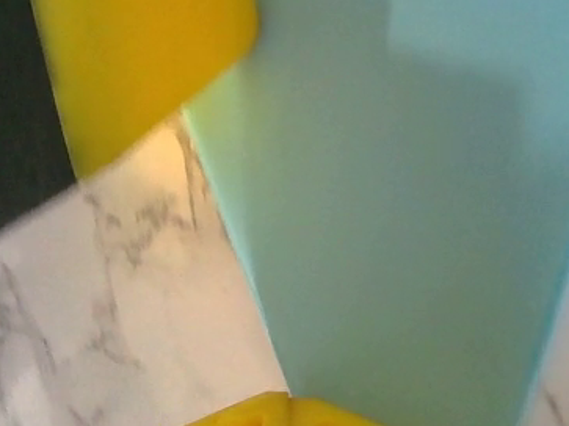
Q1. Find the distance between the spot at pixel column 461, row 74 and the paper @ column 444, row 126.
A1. My estimate is 7 mm.

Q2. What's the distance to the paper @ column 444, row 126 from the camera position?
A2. 78 mm, roughly.

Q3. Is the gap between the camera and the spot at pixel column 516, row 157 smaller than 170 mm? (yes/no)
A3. yes

